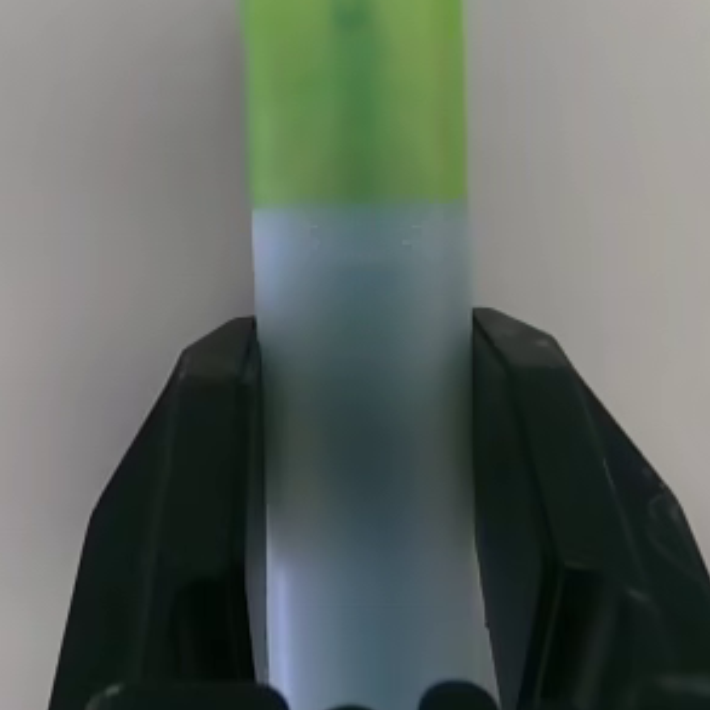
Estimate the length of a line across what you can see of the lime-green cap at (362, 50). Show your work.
Actual span ~ 2.5 cm
Endpoints: (246, 54), (462, 48)
Apparent span = sqrt((462 - 246)**2 + (54 - 48)**2) = 216 px
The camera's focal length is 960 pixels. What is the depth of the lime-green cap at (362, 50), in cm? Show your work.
Depth = focal length * actual span / apparent span = 960 * 2.5 / 216 = 11.1 cm
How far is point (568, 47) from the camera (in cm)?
14.8
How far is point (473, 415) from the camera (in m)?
0.112
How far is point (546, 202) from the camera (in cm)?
14.8
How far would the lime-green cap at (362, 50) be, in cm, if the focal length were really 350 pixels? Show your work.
Depth = focal length * actual span / apparent span = 350 * 2.5 / 216 = 4.1 cm
